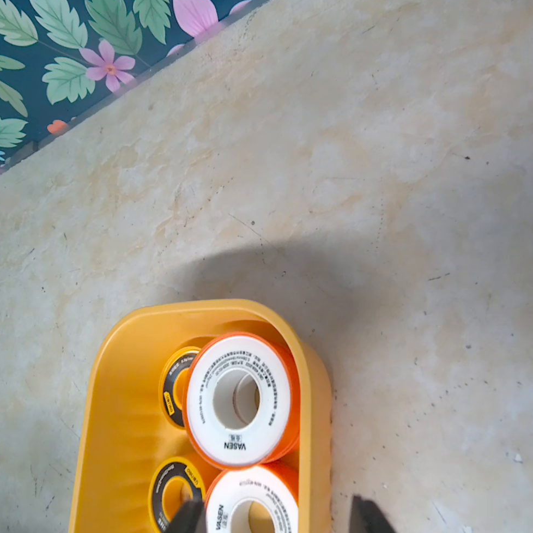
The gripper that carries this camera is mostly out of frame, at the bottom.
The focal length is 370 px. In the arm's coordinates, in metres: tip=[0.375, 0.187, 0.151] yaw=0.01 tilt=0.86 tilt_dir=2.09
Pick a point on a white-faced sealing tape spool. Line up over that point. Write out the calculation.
White-faced sealing tape spool: at (244, 400)
Spot straight below the gripper: (383, 465)
Offset right in the image ≈ -0.068 m
Offset up in the image ≈ 0.033 m
Image right, in the arm's axes = (cos(yaw), sin(yaw)) = (cos(0.01), sin(0.01)) = (1.000, 0.010)
Image up, in the arm's axes = (-sin(yaw), cos(yaw)) = (-0.010, 1.000)
Move = offset right × image right + offset up × image up = -0.068 × (1.000, 0.010) + 0.033 × (-0.010, 1.000) = (-0.068, 0.032) m
Target = tip + move = (0.375, 0.187) + (-0.068, 0.032) = (0.307, 0.219) m
Distance to move = √((-0.068)² + 0.032²) = 0.075 m
Lined up before moving (within 0.02 m)? 0.075 ≥ 0.02, so no
